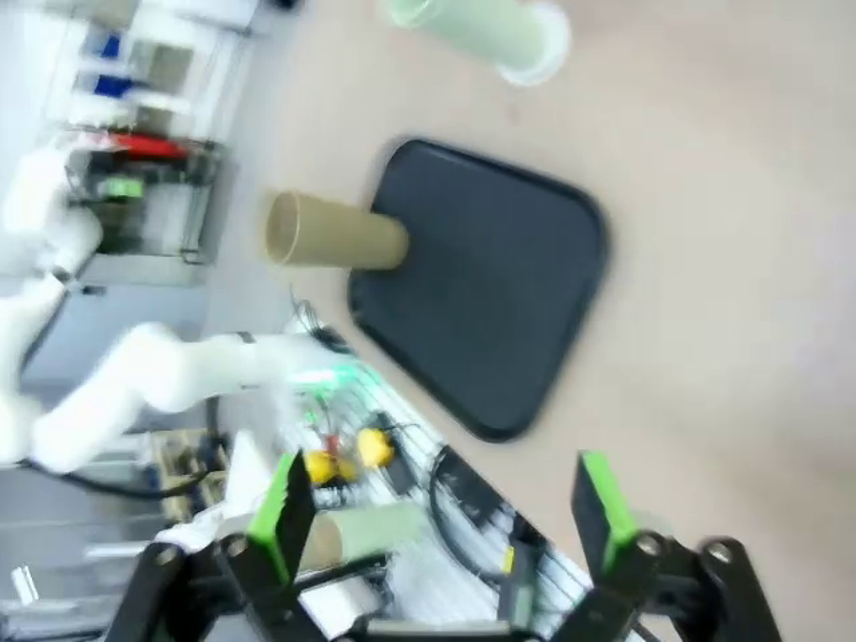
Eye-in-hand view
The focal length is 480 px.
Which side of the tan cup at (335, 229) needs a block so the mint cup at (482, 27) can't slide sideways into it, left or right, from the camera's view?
Right.
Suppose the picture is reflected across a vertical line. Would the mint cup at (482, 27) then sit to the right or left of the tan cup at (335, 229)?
Left.
